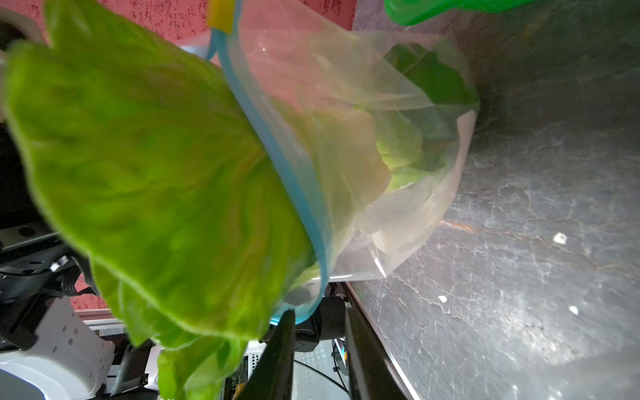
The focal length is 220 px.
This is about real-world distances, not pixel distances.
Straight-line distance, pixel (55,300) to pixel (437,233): 40.4 centimeters.
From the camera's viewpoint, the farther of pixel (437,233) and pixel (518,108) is pixel (437,233).
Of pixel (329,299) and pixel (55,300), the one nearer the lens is pixel (55,300).
